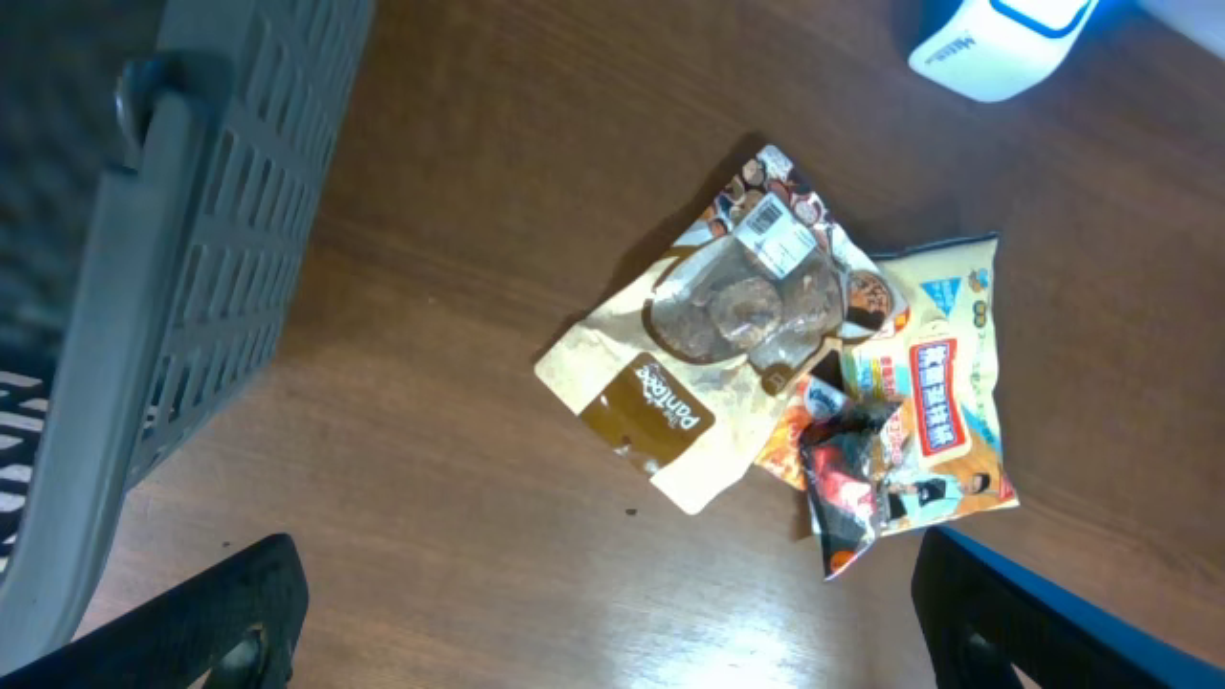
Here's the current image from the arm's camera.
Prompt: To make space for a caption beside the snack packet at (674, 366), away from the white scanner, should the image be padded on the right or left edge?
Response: left

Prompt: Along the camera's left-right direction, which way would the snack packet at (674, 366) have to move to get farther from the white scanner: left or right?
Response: left

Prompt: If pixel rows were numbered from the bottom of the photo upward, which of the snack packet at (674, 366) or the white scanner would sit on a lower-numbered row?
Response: the snack packet

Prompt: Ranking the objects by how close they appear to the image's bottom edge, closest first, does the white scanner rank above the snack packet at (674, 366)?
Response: no

